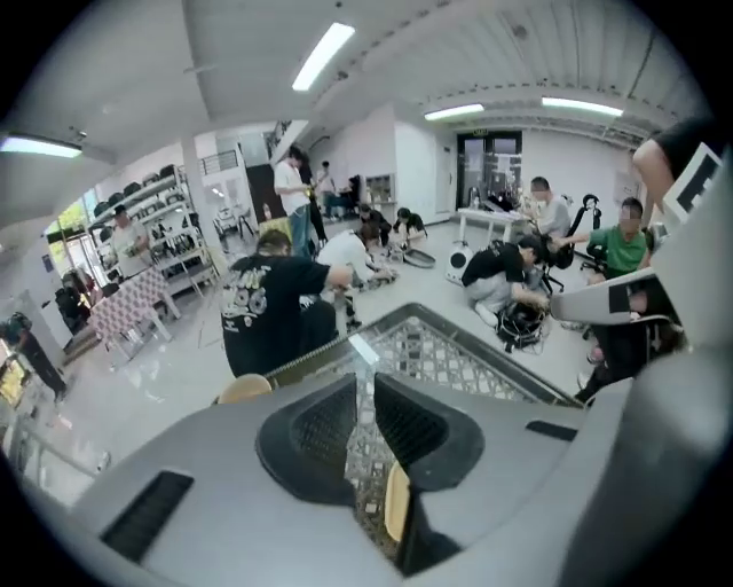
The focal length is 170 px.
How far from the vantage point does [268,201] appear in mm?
4083

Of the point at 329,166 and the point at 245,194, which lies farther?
the point at 329,166

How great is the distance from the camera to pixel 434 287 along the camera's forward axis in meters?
1.772

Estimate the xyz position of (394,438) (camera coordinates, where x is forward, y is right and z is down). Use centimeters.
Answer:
(7.7, 1.7, 8.1)

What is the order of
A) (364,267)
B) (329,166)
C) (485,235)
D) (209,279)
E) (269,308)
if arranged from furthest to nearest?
(329,166) → (485,235) → (209,279) → (364,267) → (269,308)

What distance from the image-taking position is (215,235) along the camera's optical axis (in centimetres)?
244.1

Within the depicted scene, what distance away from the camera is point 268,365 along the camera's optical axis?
63.7cm

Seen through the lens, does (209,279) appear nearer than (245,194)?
Yes

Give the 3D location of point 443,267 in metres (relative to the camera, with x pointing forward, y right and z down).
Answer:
(2.144, 1.058, -0.311)

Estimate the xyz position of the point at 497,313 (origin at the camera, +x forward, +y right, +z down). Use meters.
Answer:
(1.199, 1.097, 0.184)

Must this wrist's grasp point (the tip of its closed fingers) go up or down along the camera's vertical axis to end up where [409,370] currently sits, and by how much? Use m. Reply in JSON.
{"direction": "down", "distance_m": 0.119}

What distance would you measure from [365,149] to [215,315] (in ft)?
14.228

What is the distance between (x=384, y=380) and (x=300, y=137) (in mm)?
5616

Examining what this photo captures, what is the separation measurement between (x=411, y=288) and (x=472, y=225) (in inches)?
151.18

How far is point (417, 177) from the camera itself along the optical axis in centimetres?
342.7

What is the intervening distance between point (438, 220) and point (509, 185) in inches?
95.66

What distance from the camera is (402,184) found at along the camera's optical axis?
328.6 cm

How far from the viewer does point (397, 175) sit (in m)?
3.145

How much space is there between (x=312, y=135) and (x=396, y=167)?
2770 mm

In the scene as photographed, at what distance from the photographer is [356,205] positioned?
4.194 m

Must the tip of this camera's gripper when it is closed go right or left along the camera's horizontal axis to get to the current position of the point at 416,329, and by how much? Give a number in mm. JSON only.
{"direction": "right", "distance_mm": 133}

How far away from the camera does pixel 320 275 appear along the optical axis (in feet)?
2.523

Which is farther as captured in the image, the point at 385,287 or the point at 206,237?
the point at 206,237

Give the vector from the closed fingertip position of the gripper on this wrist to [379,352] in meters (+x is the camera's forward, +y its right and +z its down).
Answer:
(0.288, 0.030, 0.094)

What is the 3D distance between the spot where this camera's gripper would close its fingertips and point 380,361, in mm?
289

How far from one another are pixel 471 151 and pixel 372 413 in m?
5.977

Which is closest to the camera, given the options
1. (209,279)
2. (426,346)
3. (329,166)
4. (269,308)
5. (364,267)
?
(426,346)
